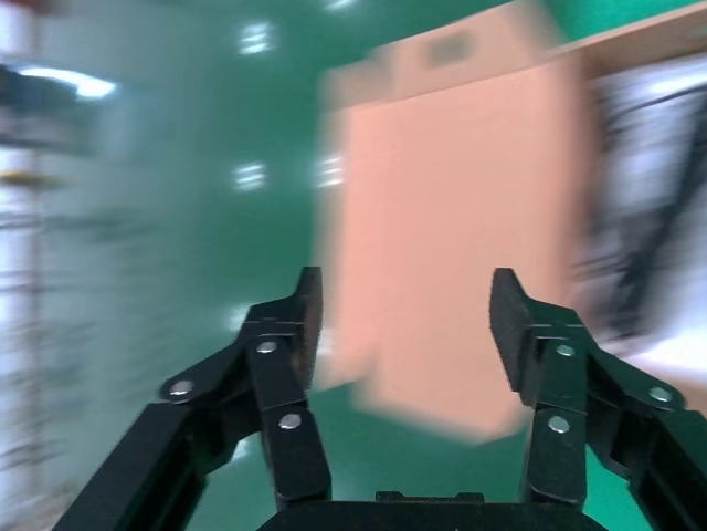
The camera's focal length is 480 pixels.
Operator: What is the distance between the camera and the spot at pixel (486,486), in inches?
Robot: approx. 16.4 in
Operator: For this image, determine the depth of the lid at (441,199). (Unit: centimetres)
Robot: approx. 43.9 cm
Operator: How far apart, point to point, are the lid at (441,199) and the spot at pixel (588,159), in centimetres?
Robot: approx. 13.4 cm
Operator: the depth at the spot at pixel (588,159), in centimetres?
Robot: approx. 34.0 cm
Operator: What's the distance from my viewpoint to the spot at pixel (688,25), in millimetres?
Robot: approx. 266 mm
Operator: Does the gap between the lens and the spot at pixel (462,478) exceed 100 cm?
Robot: no
